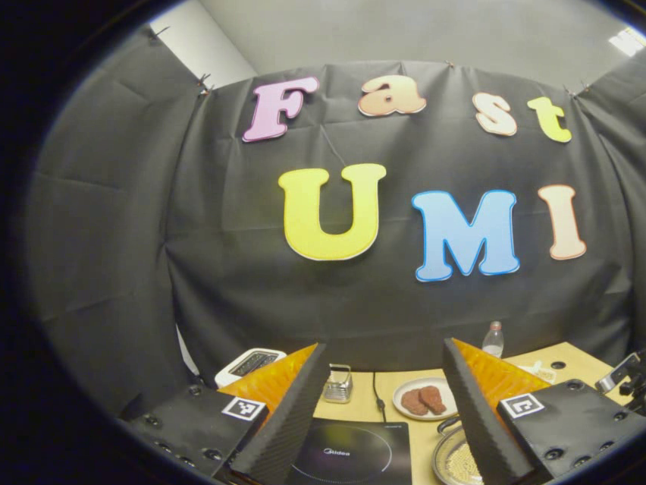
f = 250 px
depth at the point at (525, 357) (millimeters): 515
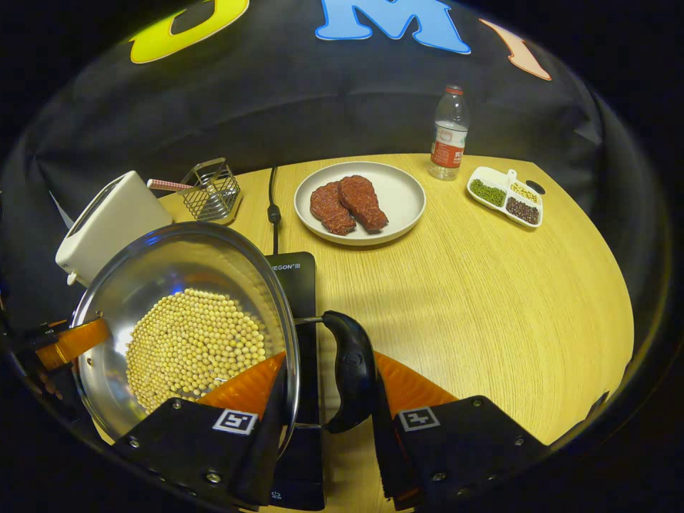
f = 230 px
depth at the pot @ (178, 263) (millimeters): 200
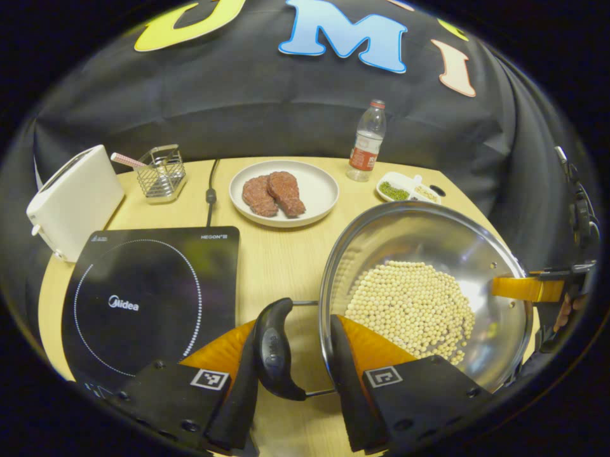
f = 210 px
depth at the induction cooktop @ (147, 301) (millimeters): 156
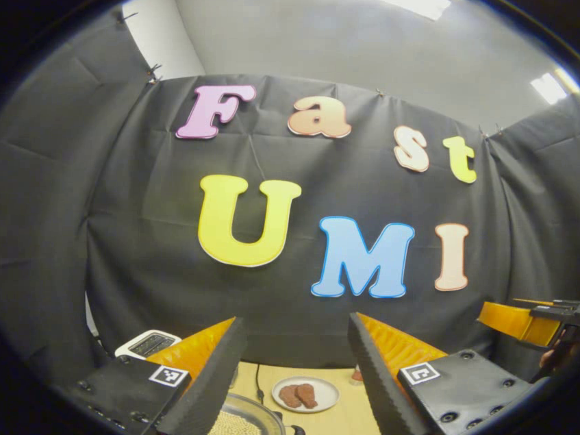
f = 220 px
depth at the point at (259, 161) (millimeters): 743
